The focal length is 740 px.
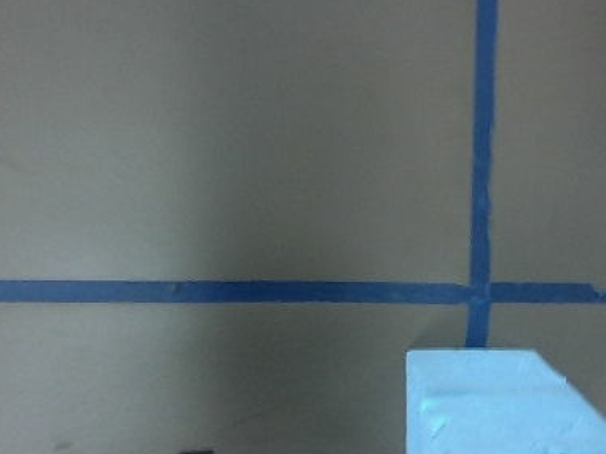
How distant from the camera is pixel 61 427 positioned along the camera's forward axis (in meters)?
0.35

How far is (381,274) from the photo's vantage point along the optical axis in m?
0.34

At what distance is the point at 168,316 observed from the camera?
0.34 metres

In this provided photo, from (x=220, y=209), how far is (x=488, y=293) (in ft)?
0.42

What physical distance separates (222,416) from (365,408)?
0.07 meters

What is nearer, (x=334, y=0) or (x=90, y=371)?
(x=334, y=0)

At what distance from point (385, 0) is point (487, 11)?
46 millimetres

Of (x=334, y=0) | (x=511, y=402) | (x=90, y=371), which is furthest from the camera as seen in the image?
(x=90, y=371)

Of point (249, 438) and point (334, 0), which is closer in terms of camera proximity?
point (334, 0)

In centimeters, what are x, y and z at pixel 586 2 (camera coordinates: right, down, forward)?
(12.8, -10.2, 32.1)

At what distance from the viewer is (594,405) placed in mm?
348

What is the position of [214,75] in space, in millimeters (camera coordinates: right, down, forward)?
(-39, -67, 329)

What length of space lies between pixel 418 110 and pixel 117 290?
15.7 cm

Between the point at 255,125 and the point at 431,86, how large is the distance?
3.17 inches

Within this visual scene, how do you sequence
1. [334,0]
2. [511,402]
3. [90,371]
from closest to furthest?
[511,402]
[334,0]
[90,371]

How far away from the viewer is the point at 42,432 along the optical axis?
0.35 meters

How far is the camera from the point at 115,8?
325mm

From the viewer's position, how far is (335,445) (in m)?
0.35

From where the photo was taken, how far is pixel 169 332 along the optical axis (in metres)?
0.34

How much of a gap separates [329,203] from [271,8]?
0.294 ft

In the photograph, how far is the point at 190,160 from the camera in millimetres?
334

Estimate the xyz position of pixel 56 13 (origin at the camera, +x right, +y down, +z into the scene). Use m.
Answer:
(-0.105, -0.092, 0.326)

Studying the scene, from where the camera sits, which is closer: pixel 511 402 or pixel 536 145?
pixel 511 402
